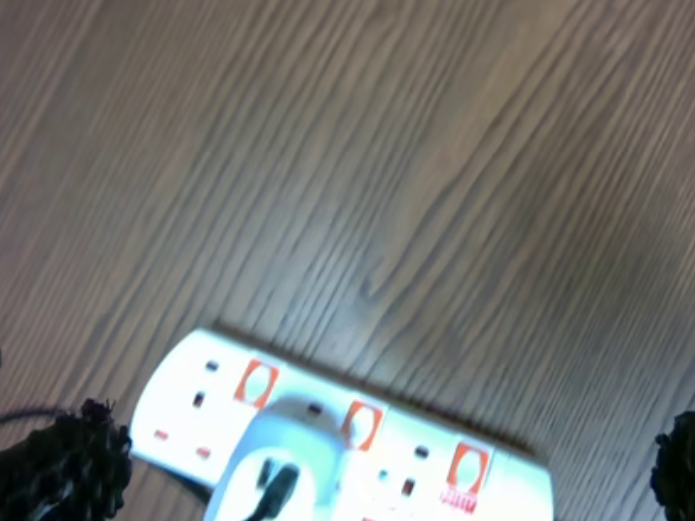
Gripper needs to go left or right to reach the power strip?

right

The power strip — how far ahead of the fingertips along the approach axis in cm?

around 11.1 cm

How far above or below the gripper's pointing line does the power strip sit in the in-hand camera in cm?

down: 13.9 cm

